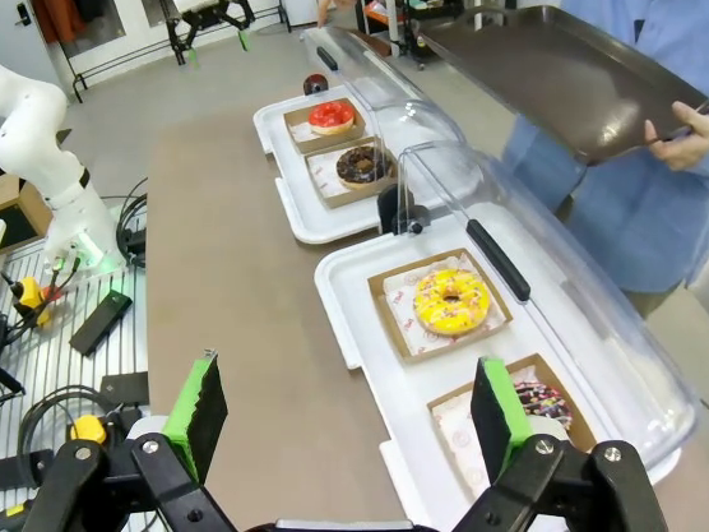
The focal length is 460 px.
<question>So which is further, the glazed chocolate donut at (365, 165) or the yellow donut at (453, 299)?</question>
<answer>the glazed chocolate donut</answer>
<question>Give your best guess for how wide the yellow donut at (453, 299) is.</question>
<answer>9.3 centimetres</answer>
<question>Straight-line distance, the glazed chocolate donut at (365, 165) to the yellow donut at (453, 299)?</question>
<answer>30.5 centimetres</answer>
